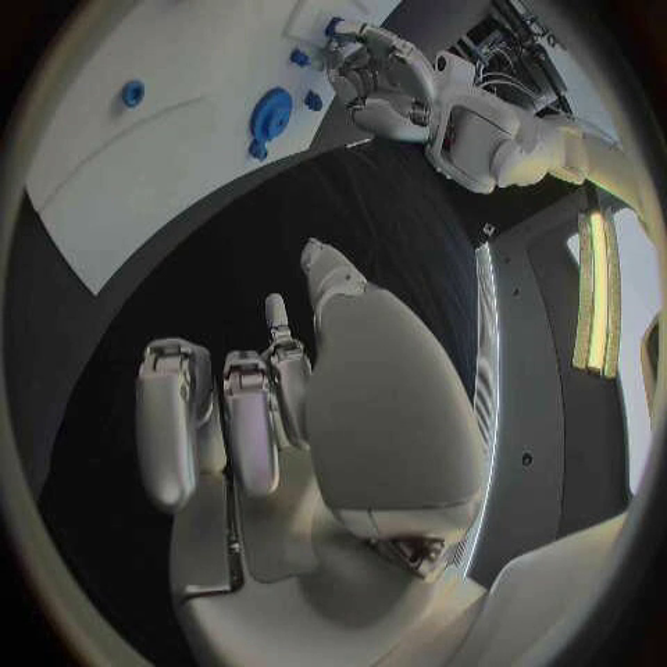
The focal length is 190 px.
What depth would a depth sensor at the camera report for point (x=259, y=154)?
around 19.4 centimeters
